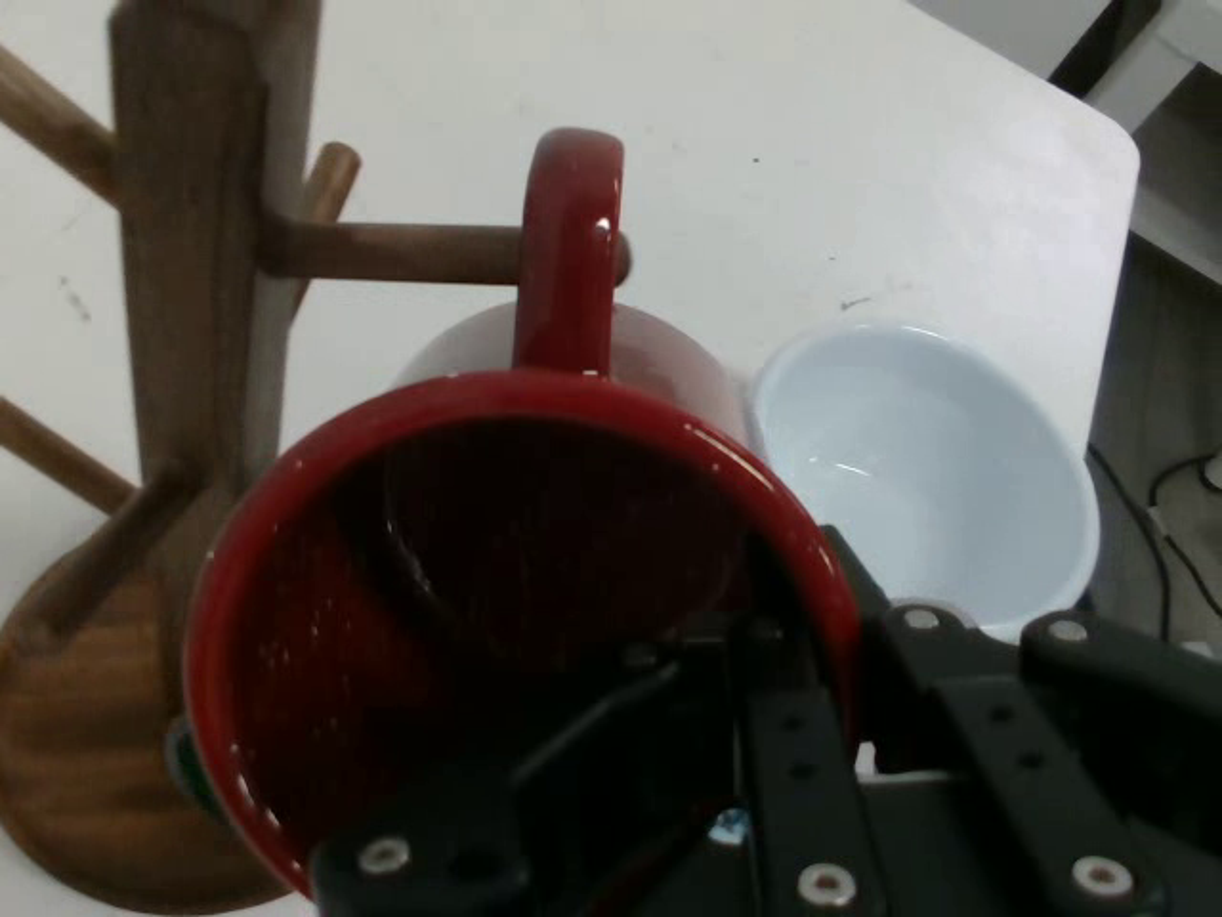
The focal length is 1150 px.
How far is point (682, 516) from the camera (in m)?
0.223
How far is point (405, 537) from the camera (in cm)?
22.4
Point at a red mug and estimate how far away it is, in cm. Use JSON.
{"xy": [478, 533], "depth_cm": 22.6}
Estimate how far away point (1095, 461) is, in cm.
143.3
